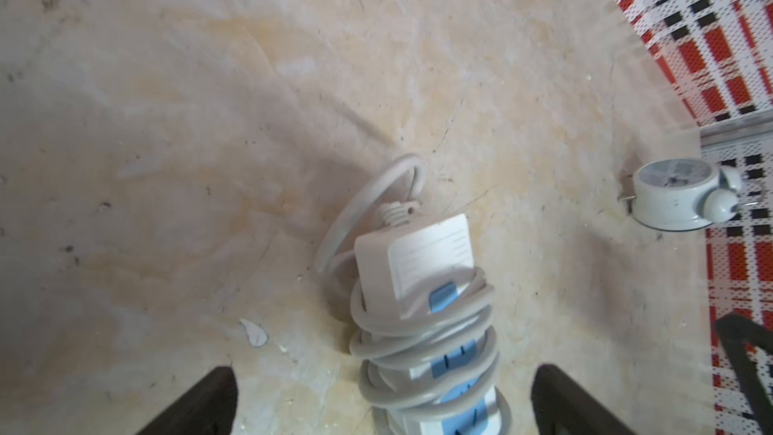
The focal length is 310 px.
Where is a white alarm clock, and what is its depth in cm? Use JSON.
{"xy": [686, 190], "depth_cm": 34.1}
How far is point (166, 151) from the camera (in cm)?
14.8
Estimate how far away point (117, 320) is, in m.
0.13
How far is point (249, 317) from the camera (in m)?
0.16
